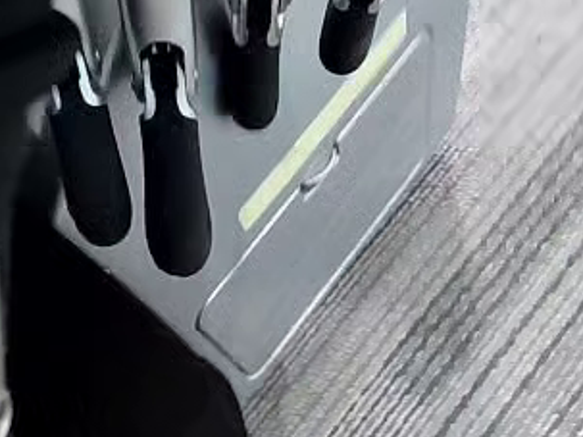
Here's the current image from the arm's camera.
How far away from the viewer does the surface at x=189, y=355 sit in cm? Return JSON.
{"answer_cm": 12.7}

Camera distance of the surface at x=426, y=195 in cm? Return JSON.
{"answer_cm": 45.8}

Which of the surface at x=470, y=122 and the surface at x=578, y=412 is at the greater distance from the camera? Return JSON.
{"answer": "surface at x=470, y=122"}

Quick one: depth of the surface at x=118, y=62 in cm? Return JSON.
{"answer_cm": 13.8}

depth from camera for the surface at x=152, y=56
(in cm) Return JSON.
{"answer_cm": 12.6}

